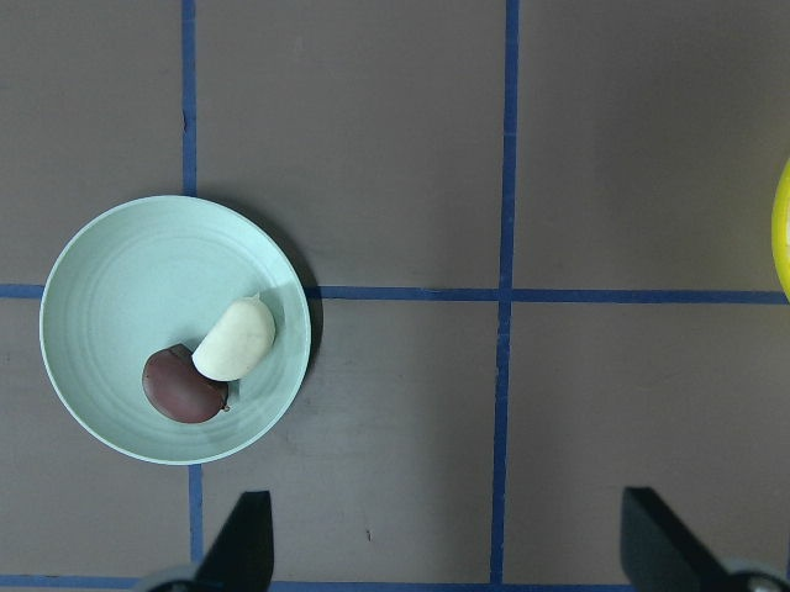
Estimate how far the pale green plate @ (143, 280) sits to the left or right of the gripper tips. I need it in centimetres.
Looks like 21cm left.
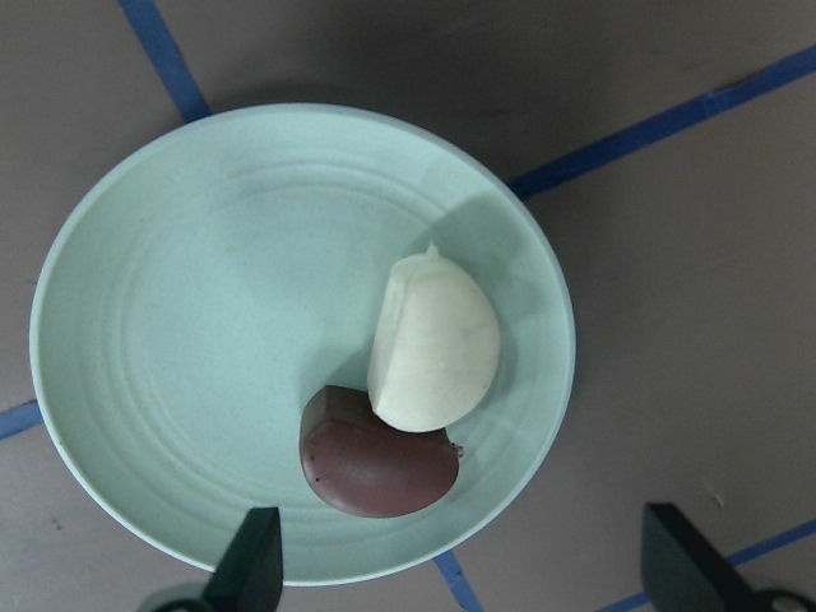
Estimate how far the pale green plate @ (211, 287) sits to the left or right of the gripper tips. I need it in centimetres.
Looks like 9cm left.
